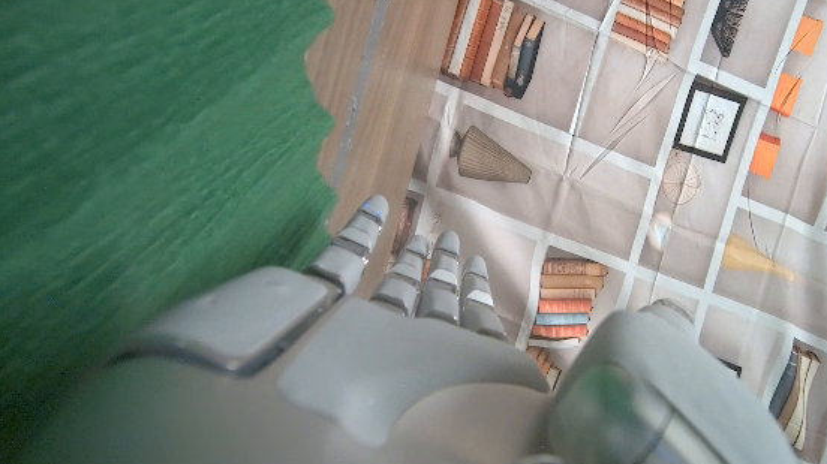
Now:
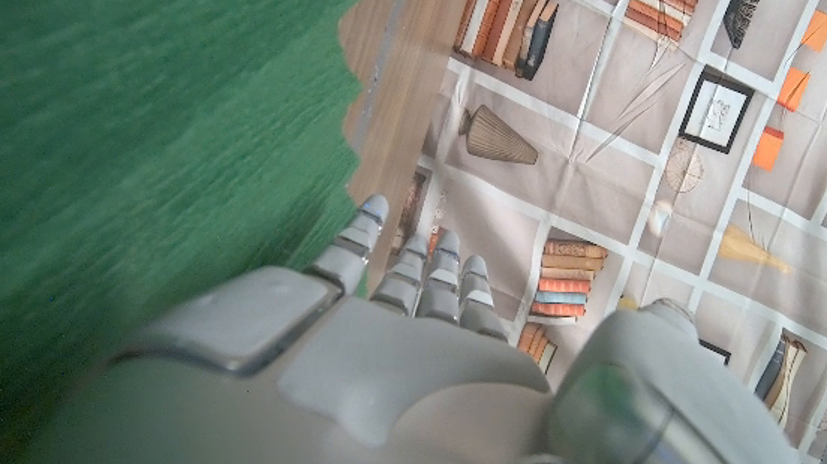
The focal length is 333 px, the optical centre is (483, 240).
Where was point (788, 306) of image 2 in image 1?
[798, 315]
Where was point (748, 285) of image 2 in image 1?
[755, 295]
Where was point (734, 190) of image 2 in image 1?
[734, 199]
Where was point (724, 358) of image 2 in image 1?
[735, 373]
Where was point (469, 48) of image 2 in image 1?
[457, 70]
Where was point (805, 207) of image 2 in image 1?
[807, 212]
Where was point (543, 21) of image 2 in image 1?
[530, 40]
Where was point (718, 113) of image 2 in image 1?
[712, 122]
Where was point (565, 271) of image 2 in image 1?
[565, 291]
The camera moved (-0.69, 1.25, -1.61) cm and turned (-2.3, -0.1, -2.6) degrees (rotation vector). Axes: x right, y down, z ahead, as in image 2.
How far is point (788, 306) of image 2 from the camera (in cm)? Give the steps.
Match in image 1: (798, 315)
Lens distortion: small
Without the rotation = (798, 315) rotated by (2.3, 0.1, 2.6) degrees = (793, 315)
Shift in y = 315 - 306 = 9 px, too small to triangulate
Depth ≈ 59.2 cm
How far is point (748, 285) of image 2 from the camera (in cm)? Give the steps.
Match in image 1: (755, 295)
Lens distortion: small
Without the rotation = (755, 295) rotated by (2.3, 0.1, 2.6) degrees = (752, 294)
Shift in y = 294 - 285 = 9 px, too small to triangulate
Depth ≈ 58.4 cm
